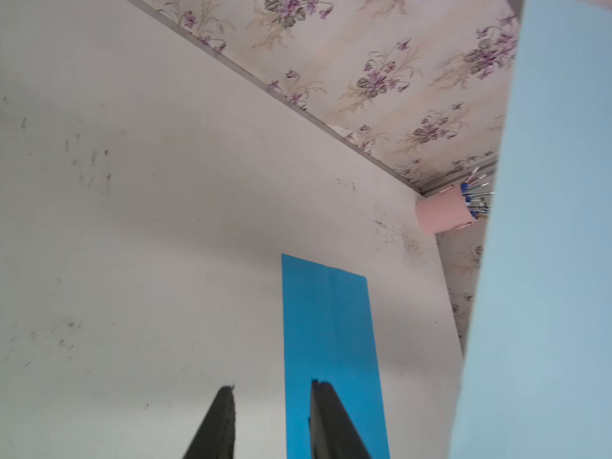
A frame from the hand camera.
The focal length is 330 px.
How much distance separates the camera from the bright blue paper near (x=330, y=352)? Roughly is fine. -> ~19in
Q: lateral offset of the bright blue paper near (x=330, y=352) from the end effector's fingertips. Roughly is fine. -> right 3in
